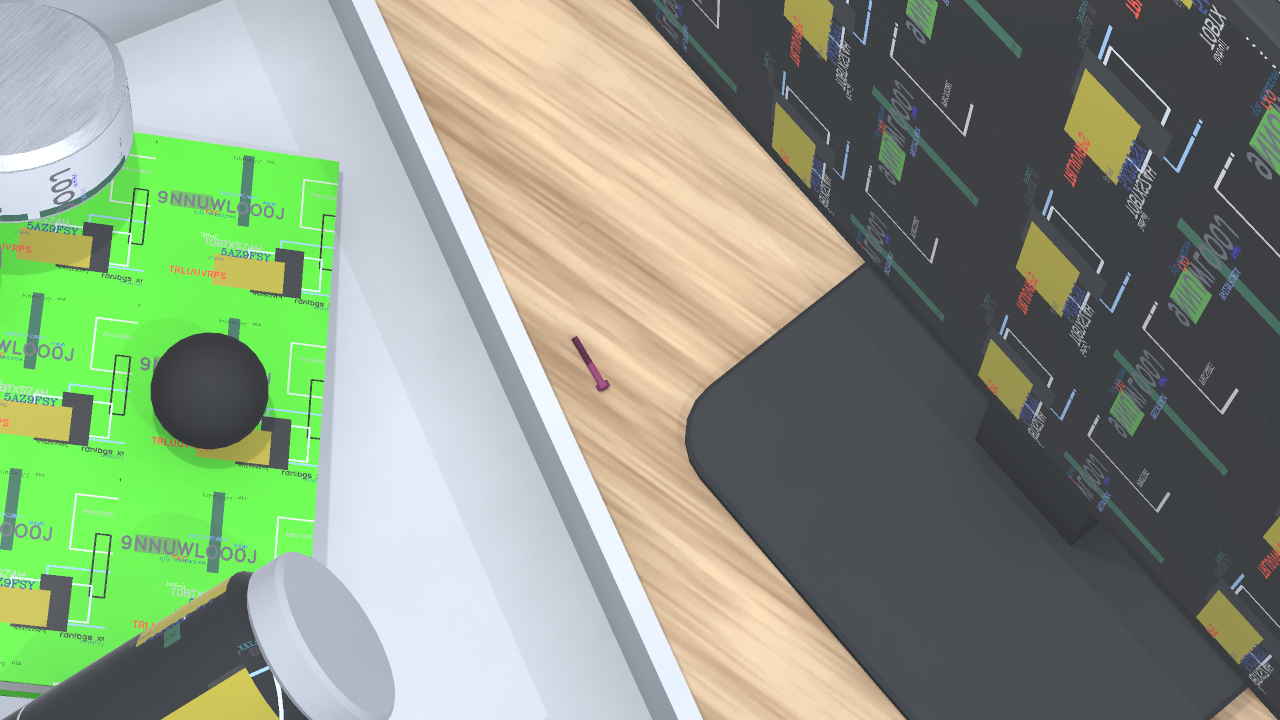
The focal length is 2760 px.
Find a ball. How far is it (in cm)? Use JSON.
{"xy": [209, 390], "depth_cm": 99.1}
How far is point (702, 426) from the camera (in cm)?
106.9
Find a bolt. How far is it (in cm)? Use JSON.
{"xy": [590, 365], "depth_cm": 108.4}
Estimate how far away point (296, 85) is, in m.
1.12
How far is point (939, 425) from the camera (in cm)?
106.8
